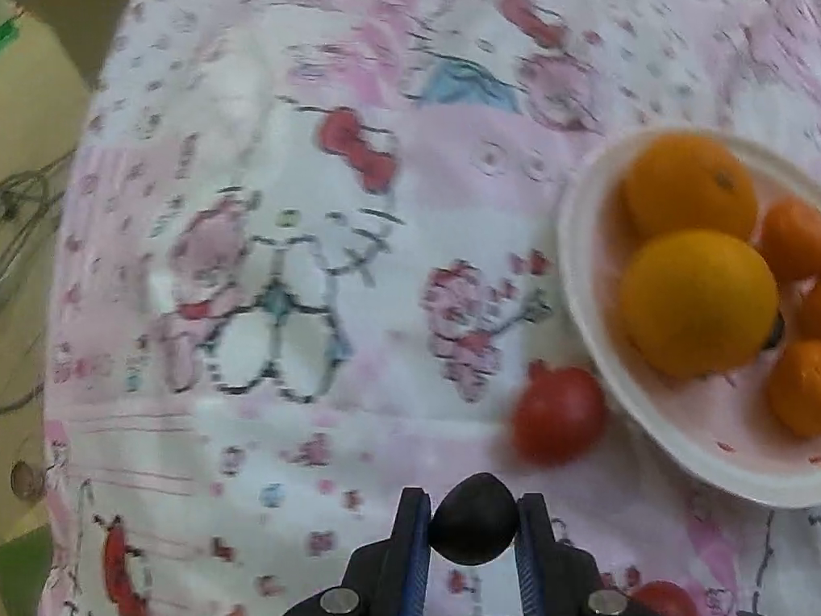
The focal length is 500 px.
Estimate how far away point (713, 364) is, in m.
0.165
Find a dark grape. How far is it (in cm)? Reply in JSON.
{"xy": [473, 520], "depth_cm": 10.7}
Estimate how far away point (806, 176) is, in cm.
21.8
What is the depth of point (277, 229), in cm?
17.6
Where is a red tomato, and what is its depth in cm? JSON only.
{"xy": [558, 415], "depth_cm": 16.8}
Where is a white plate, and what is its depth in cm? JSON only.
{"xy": [750, 466], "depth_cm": 17.0}
